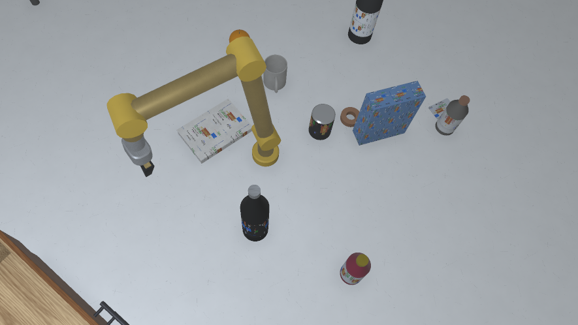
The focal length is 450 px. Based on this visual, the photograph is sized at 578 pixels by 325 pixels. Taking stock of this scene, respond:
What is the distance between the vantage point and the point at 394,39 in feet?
5.502

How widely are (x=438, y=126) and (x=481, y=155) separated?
6.52 inches

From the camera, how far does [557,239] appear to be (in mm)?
1369

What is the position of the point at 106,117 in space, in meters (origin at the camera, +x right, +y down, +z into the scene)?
(-0.595, -0.148, 1.463)

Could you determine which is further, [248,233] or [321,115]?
[321,115]

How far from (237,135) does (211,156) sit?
0.107 metres

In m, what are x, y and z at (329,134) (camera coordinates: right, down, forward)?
(0.131, -0.092, 1.460)

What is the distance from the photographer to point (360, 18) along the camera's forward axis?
5.085 ft

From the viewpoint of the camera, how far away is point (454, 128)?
147.1 cm

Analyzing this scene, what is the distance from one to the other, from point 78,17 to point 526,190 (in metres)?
1.654

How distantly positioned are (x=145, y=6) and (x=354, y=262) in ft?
3.966

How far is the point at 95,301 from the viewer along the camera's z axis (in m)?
1.215

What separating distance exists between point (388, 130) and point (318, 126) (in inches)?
9.14

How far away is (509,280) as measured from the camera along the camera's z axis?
51.43 inches

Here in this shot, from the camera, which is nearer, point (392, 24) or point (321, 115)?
point (321, 115)

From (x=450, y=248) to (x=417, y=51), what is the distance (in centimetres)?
73.7

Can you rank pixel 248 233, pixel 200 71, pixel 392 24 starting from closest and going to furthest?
1. pixel 200 71
2. pixel 248 233
3. pixel 392 24

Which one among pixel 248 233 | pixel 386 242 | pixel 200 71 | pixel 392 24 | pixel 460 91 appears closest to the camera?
pixel 200 71

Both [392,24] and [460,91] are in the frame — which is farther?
[392,24]

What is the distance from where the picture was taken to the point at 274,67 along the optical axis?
1553 millimetres

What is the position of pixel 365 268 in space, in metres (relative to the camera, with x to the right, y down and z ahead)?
(0.197, 0.274, 1.161)

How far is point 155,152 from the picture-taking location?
1.418 metres

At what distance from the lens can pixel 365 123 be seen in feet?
4.486
